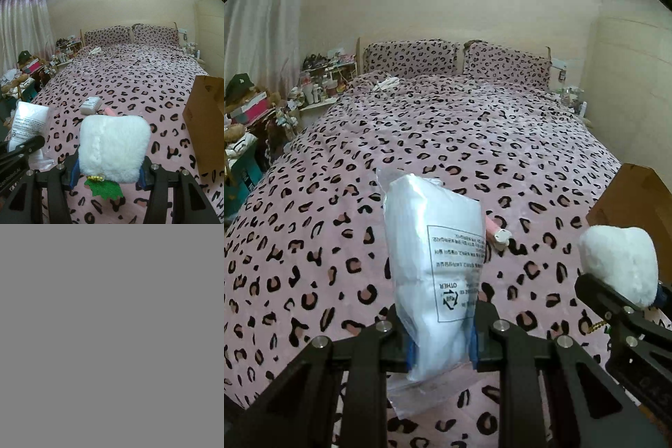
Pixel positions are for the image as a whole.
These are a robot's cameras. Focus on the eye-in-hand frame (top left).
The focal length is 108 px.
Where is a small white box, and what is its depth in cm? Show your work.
Position in the image: (91, 105)
Edges: (82, 114), (99, 97)
Apparent size = sqrt((99 - 82)^2 + (114 - 97)^2) = 24 px
True size ≈ 9.8 cm
Depth = focal length * true size / apparent size = 108 * 9.8 / 24 = 44.1 cm
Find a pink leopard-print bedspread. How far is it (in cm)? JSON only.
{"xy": [144, 83], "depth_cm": 49.7}
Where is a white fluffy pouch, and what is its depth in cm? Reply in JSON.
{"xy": [114, 148], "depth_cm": 8.2}
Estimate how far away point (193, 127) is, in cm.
24.3
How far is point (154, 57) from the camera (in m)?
0.75
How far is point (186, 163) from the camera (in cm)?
21.9
